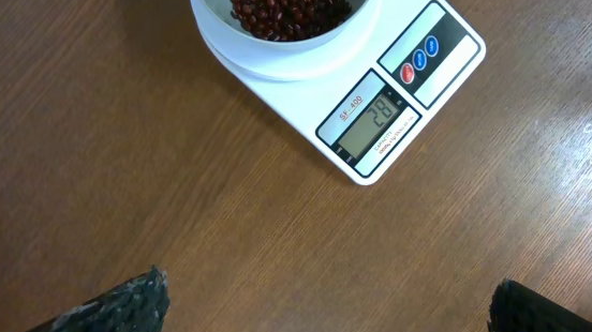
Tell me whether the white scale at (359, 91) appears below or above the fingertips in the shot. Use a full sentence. In the shot, the white scale at (359, 91) is above the fingertips.
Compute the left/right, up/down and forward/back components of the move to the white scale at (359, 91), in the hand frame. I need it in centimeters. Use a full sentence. Measured from the fingertips in the gripper frame, the white scale lies 1.9 cm right, 1.0 cm up and 20.0 cm forward.
